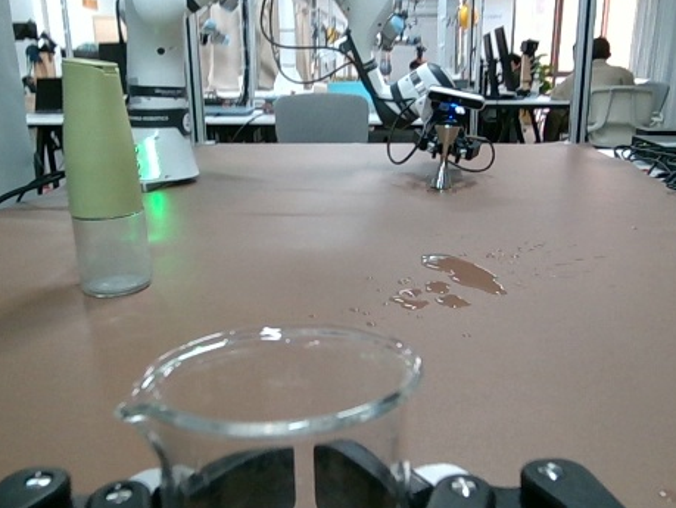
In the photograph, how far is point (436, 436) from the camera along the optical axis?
0.363 metres

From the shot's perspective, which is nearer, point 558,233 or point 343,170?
point 558,233

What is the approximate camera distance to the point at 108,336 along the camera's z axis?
506 millimetres

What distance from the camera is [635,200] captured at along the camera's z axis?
3.146 ft

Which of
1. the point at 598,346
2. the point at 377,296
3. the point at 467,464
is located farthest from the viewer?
the point at 377,296

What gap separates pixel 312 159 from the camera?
1.439 meters

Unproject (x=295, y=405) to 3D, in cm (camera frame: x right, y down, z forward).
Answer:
(-1.1, 3.8, 14.7)

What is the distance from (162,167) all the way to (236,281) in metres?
0.569

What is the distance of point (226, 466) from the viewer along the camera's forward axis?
9.9 centimetres

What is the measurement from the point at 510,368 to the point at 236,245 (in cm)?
43.0

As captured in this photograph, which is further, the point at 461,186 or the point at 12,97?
the point at 12,97

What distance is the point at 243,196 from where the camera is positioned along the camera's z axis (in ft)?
3.432

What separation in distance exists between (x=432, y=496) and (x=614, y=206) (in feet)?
3.062

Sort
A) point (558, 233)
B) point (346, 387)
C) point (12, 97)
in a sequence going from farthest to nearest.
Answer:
point (12, 97) → point (558, 233) → point (346, 387)

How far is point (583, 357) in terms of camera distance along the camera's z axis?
0.456 meters

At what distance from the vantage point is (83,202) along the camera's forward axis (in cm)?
55.3

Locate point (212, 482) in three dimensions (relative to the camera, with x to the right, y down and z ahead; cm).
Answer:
(-2.1, 3.9, 10.0)

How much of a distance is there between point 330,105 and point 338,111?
0.046m

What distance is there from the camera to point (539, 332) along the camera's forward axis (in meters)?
0.501

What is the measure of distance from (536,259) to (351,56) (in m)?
0.764

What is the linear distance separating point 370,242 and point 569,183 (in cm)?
56.5

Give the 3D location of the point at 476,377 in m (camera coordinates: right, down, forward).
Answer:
(0.104, 0.092, 0.430)

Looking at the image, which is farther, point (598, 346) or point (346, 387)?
point (598, 346)
